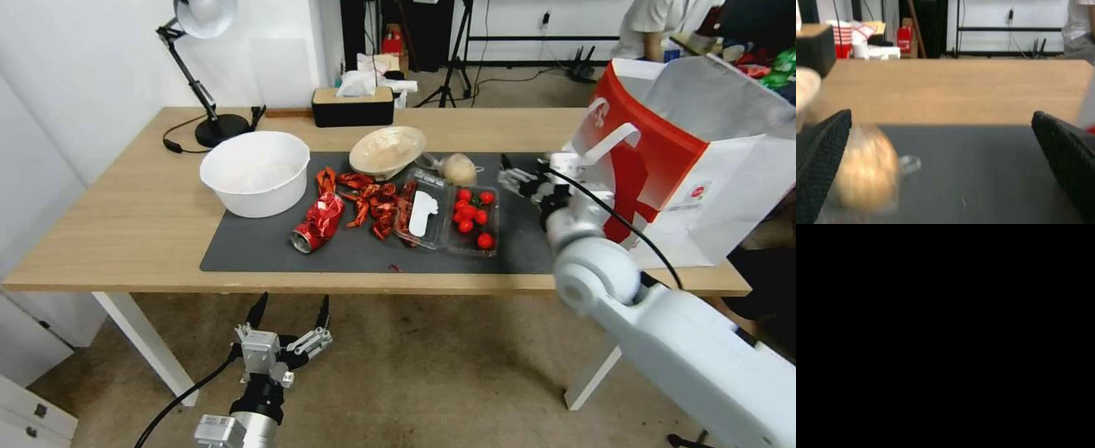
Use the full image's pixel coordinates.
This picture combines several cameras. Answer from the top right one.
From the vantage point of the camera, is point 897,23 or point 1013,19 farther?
point 1013,19

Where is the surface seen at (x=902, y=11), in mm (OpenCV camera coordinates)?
(-488, -845, 2427)

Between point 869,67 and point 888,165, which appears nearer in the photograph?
point 888,165

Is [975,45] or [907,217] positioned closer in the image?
[907,217]

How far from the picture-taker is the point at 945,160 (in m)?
0.318

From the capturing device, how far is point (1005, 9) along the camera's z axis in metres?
2.509

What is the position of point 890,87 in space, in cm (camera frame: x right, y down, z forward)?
(-11.9, -3.9, 46.6)

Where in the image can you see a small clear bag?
[867,169]

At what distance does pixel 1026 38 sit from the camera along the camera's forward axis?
266.2 centimetres

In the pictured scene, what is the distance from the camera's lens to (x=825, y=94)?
16.87 inches

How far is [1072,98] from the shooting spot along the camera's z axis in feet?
1.543

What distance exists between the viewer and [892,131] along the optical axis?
13.96 inches

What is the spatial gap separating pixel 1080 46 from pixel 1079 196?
1702 millimetres

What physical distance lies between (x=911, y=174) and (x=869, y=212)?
72mm

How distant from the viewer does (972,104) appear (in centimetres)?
43.3

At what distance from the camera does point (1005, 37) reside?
2642 mm

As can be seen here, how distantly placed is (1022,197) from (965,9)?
2394 mm

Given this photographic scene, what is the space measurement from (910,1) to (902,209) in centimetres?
232.6
